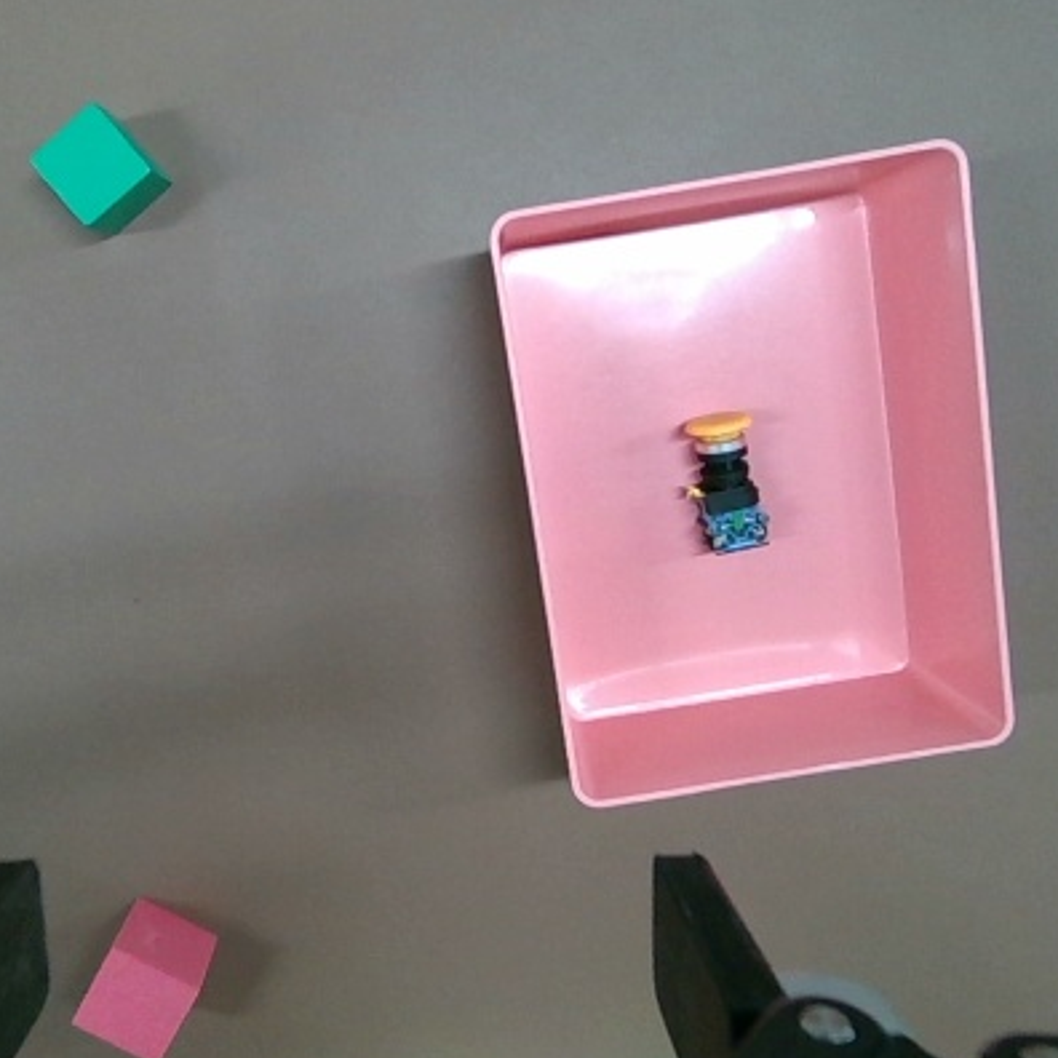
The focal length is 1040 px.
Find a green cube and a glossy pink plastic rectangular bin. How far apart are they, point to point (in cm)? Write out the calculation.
Green cube: pixel (94, 164), depth ≈ 55.7 cm
Glossy pink plastic rectangular bin: pixel (800, 297), depth ≈ 61.3 cm
Difference in the image plane ≈ 40.7 cm
Depth difference = 61.3 − 55.7 = 5.6 cm
Distance = √(difference in the image plane² + depth difference²) = √(40.7² + 5.6²) = 41.1 cm
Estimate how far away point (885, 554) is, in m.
0.636
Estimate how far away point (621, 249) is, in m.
0.611
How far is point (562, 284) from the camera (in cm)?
61.5
